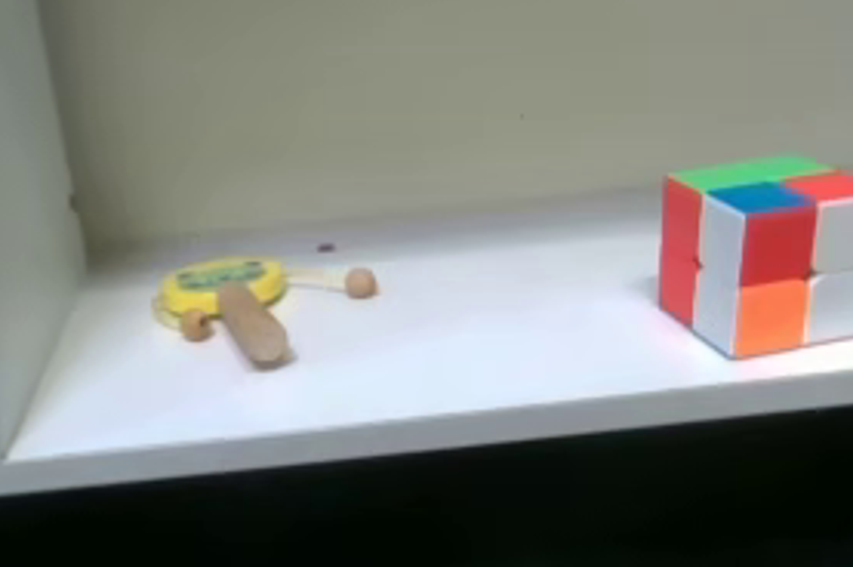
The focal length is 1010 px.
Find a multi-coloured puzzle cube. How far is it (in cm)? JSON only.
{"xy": [771, 244], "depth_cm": 30.8}
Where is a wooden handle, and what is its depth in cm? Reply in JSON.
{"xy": [257, 331], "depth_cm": 36.9}
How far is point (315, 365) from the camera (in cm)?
35.2
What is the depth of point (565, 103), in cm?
45.7
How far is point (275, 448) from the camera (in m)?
0.32
